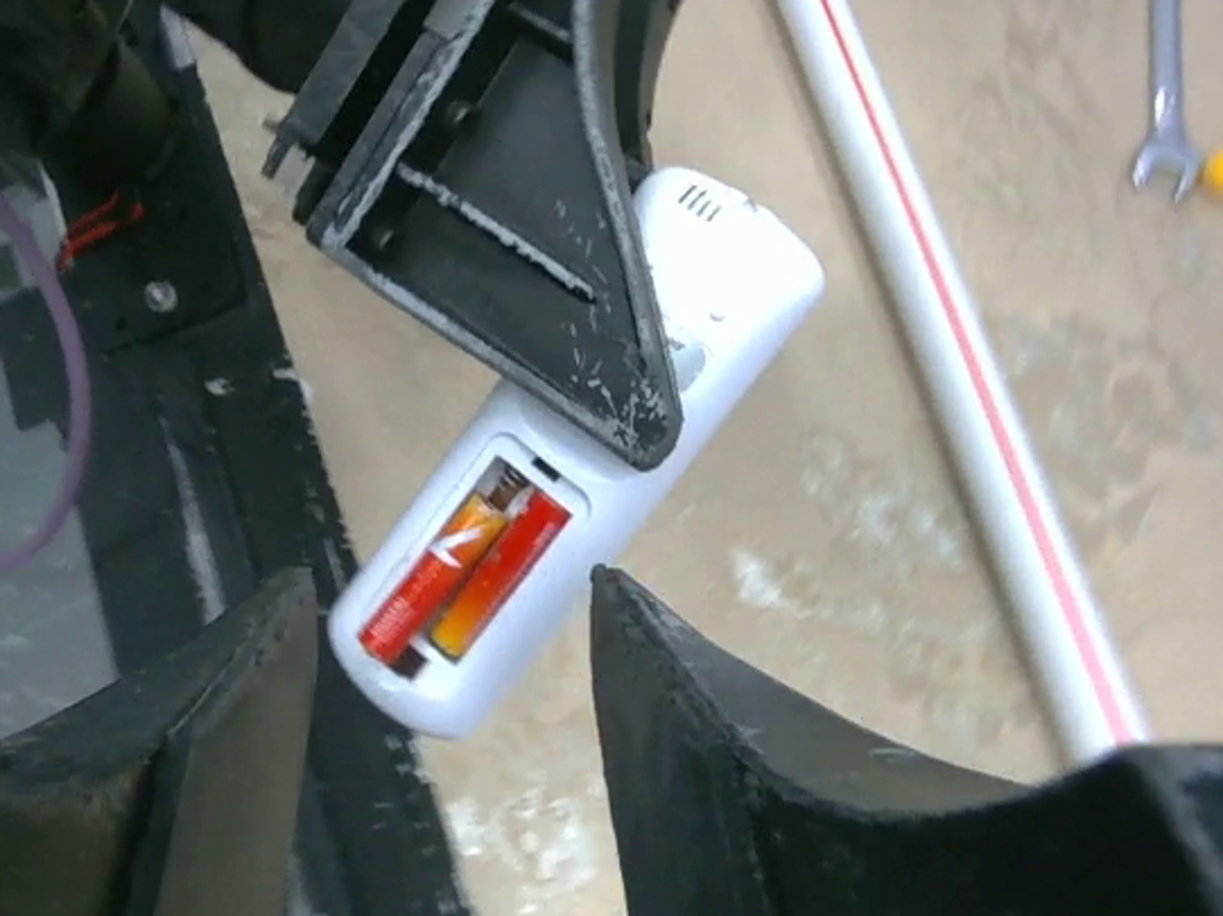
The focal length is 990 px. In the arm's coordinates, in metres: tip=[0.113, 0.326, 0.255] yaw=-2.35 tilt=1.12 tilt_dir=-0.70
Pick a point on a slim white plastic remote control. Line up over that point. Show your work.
Slim white plastic remote control: at (530, 510)
Where the gripper would land: (513, 630)
Offset right in the image ≈ 0.005 m
Offset up in the image ≈ 0.025 m
Image right, in the arm's axes = (cos(yaw), sin(yaw)) = (cos(-2.35), sin(-2.35)) = (-0.703, -0.711)
Image up, in the arm's axes = (-sin(yaw), cos(yaw)) = (0.711, -0.703)
Move = offset right × image right + offset up × image up = 0.005 × (-0.703, -0.711) + 0.025 × (0.711, -0.703) = (0.014, -0.021) m
Target = tip + move = (0.113, 0.326) + (0.014, -0.021) = (0.127, 0.305) m
Length of the move = √(0.014² + (-0.021)²) = 0.025 m
Lined up before moving (within 0.02 m)? 0.025 ≥ 0.02, so no
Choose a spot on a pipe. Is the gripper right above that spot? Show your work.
Pipe: at (1097, 718)
Where the gripper would land: (513, 630)
Offset right in the image ≈ 0.174 m
Offset up in the image ≈ -0.021 m
Image right, in the arm's axes = (cos(yaw), sin(yaw)) = (cos(-2.35), sin(-2.35)) = (-0.703, -0.711)
Image up, in the arm's axes = (-sin(yaw), cos(yaw)) = (0.711, -0.703)
Move = offset right × image right + offset up × image up = 0.174 × (-0.703, -0.711) + (-0.021) × (0.711, -0.703) = (-0.137, -0.109) m
Target = tip + move = (0.113, 0.326) + (-0.137, -0.109) = (-0.024, 0.217) m
Length of the move = √((-0.137)² + (-0.109)²) = 0.175 m
Lined up (within 0.02 m)? 0.175 ≥ 0.02, so no
